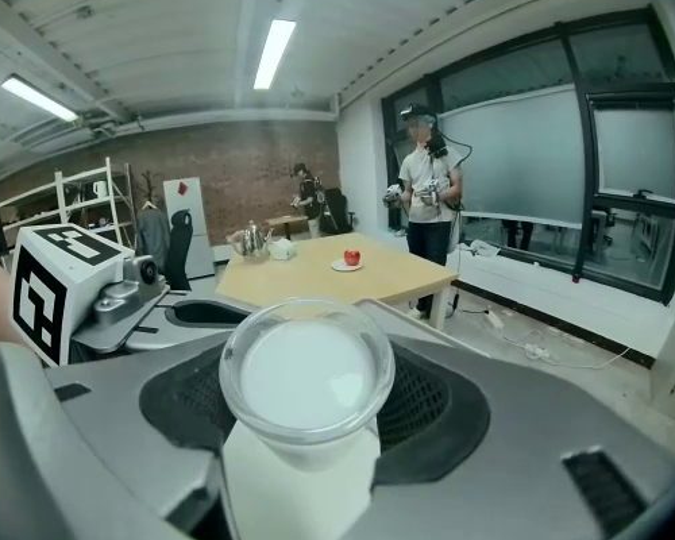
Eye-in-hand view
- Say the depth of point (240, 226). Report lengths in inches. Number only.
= 130.8
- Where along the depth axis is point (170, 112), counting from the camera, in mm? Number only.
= 2105
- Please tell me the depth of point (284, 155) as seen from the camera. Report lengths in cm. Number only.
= 323.9
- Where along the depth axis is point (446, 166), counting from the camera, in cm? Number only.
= 120.1
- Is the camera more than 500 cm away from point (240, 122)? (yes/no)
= no
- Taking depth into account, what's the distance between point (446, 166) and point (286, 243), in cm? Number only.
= 116.9
